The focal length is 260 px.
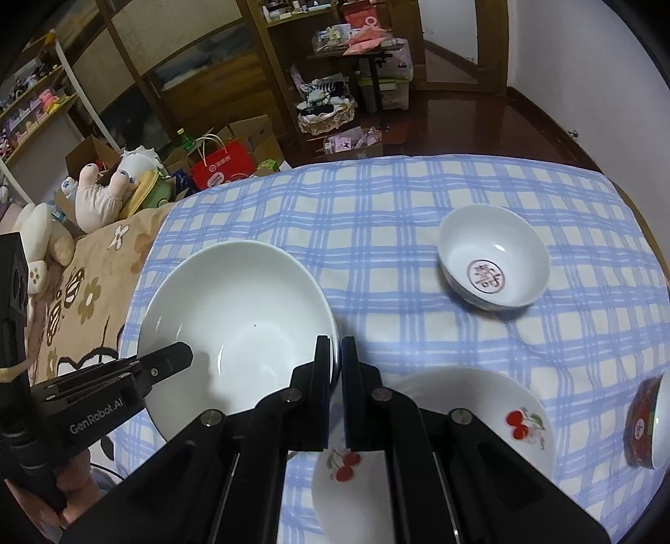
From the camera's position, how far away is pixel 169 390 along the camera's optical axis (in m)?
0.139

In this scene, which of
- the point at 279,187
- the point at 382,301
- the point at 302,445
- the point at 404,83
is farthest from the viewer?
the point at 404,83

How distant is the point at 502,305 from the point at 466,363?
0.190 feet

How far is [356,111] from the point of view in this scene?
1.156 meters

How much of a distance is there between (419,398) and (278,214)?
27.3 centimetres

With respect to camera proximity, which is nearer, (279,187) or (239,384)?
(239,384)

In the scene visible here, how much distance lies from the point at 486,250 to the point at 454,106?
62.67 inches

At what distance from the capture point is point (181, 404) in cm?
14.0

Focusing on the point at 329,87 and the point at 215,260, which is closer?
the point at 215,260

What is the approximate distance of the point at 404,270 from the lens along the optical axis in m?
0.254

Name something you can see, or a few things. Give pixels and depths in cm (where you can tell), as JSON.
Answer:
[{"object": "cherry plate", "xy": [503, 402], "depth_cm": 15.0}, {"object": "large white bowl", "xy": [239, 318], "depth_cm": 17.7}, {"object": "red bowl", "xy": [645, 423]}]

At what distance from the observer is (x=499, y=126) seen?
1088mm

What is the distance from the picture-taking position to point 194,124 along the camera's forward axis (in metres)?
1.123

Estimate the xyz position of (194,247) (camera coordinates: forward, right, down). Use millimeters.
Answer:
(355, -215, -45)

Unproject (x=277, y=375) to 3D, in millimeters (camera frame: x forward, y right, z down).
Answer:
(164, -38, 66)

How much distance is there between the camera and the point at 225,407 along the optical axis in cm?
15.8

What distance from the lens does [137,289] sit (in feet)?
1.097

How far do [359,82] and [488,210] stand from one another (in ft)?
4.343
